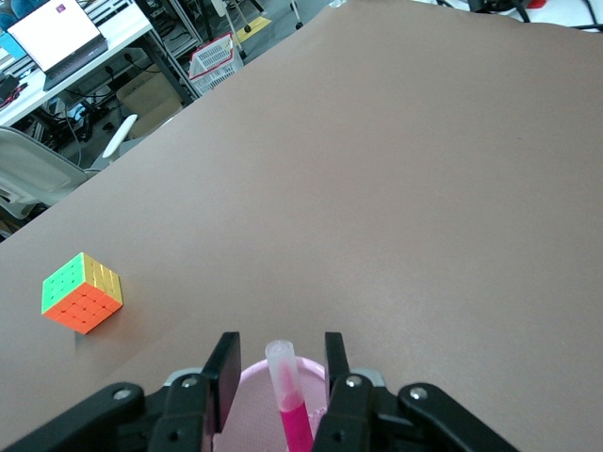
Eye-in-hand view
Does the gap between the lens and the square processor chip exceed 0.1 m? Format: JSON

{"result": null}

Please report the distance between the lens and the surface at (317, 347). Give it in metres. No need to be exact. Format: JSON

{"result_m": 0.31}

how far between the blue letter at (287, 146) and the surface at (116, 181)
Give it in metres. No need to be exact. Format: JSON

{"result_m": null}

